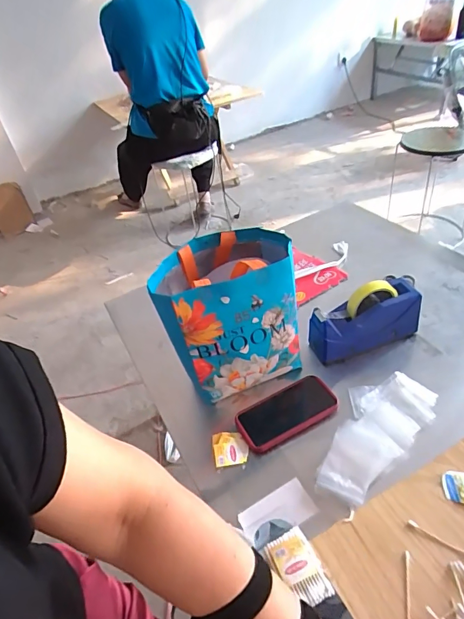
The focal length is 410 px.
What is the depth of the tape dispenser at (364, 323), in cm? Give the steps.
Edge pixels: (308, 338), (422, 298)
Real span: about 22.5 cm
Apparent span = sqrt((422 - 308)^2 + (338 - 298)^2) = 121 px
Distance from the camera = focal length * real span / apparent span = 410 * 22.5 / 121 = 76.2 cm
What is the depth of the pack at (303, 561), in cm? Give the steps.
Edge pixels: (279, 537), (321, 602)
Real span: about 8.8 cm
Apparent span = sqrt((321 - 279)^2 + (602 - 537)^2) = 77 px
Distance from the camera = focal length * real span / apparent span = 410 * 8.8 / 77 = 46.9 cm
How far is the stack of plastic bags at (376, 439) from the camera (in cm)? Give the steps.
Edge pixels: (409, 377), (332, 494)
Real span: about 22.3 cm
Apparent span = sqrt((409 - 332)^2 + (494 - 377)^2) = 140 px
Distance from the camera = focal length * real span / apparent span = 410 * 22.3 / 140 = 65.3 cm
